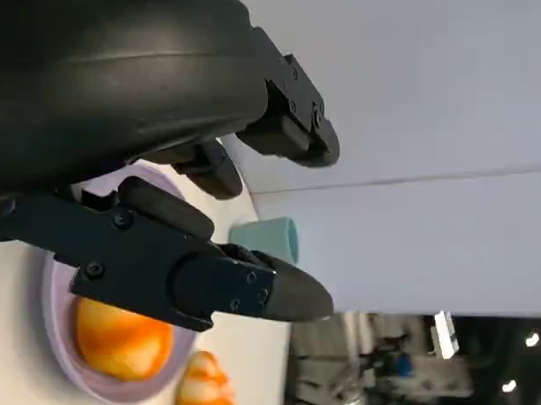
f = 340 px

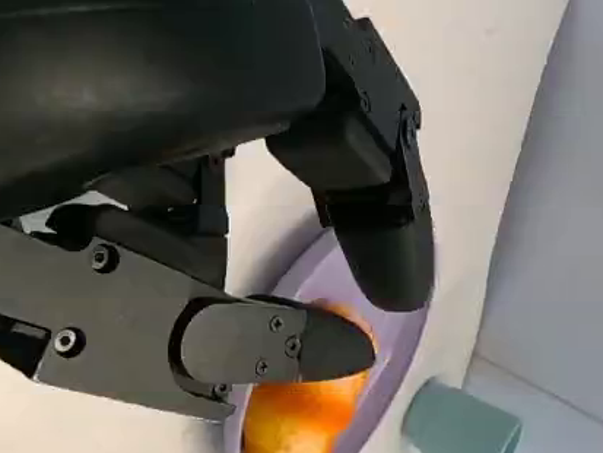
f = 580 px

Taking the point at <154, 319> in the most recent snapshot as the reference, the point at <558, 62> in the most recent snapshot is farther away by 42.4 cm.
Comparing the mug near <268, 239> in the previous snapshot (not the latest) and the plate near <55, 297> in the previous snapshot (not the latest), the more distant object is the mug.
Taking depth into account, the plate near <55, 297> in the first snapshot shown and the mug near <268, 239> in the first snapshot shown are 31.9 cm apart.
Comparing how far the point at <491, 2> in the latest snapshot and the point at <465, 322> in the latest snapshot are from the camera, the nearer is the point at <491, 2> in the latest snapshot.
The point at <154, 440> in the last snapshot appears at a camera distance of 26.5 cm.
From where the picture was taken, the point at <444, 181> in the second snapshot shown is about 42.7 cm away.
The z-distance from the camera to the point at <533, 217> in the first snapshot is 54.1 cm.
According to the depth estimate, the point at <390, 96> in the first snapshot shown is 46.9 cm from the camera.
